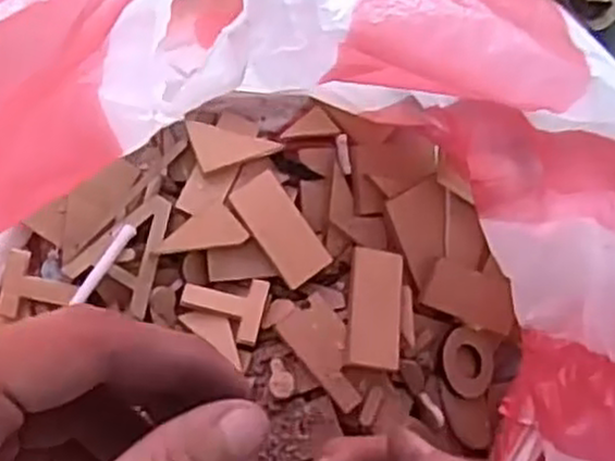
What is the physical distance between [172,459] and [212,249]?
117 mm

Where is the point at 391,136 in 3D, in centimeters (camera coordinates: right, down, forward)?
(3.2, -3.5, 30.5)

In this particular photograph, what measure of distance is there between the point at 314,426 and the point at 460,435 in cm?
5.9

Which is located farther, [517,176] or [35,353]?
[517,176]

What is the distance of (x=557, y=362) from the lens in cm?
27.8

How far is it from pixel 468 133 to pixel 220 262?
0.317ft

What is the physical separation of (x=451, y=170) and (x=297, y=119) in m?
0.058

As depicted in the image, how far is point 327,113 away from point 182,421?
0.492 ft

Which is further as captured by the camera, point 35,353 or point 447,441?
point 447,441

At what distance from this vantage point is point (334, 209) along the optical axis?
29.3 centimetres

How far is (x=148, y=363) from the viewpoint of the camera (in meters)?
0.180

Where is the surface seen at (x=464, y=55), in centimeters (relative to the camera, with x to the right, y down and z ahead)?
(3.0, -3.4, 15.7)

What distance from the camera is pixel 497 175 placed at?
273 mm

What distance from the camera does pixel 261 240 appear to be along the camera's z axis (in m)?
0.284

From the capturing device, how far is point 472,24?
15.6 cm

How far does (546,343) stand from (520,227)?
0.042 meters

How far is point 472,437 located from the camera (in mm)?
299

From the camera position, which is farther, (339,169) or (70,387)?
(339,169)

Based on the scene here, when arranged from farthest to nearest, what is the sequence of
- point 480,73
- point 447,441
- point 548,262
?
1. point 447,441
2. point 548,262
3. point 480,73

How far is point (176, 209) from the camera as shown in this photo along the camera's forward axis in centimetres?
28.3

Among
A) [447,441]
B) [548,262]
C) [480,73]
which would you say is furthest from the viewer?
[447,441]

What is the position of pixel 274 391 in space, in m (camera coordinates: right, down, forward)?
(-0.011, 0.056, 0.278)

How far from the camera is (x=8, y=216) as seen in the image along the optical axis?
166 mm
